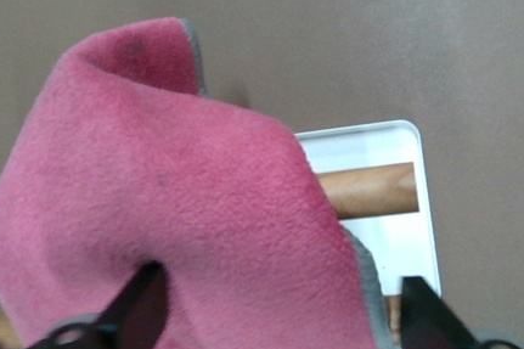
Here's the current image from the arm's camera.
Prompt: Should the robot shift its gripper right or left to make more space between the gripper and the crimson-pink cloth seen at (131, 169)?
A. left
B. right
Response: B. right

Prompt: I need the crimson-pink cloth seen at (131, 169) at the white tray seen at (399, 241). Do I move it left or right in the picture?
A. right
B. left
Response: A. right

Prompt: With the crimson-pink cloth seen at (131, 169) as the reference, is the wooden stick seen at (368, 192) to its left or right in the image?
A. left
B. right
Response: B. right

Prompt: Would 50 mm of travel straight ahead put the fingertips further forward than the white tray seen at (399, 241)?
A. No
B. Yes
Response: A. No

Prompt: Would getting the wooden stick seen at (368, 192) to the white tray seen at (399, 241) involve moving it closer to the camera or farther from the camera?
A. closer
B. farther
Response: B. farther

Prompt: From where the camera sits, is the crimson-pink cloth seen at (131, 169) farther or closer than the white tray seen at (399, 241)?
A. closer
B. farther
Response: A. closer

Prompt: up or down in the image to move the gripper away from the wooden stick seen at (368, 192)?
A. up
B. down
Response: B. down

